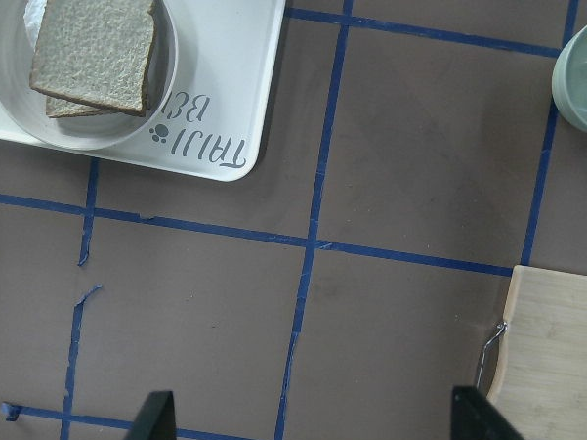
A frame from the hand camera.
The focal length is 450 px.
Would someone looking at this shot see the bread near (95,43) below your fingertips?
no
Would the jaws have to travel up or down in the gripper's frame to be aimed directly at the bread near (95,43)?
up
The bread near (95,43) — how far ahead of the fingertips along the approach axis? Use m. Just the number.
0.296
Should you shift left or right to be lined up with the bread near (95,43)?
left
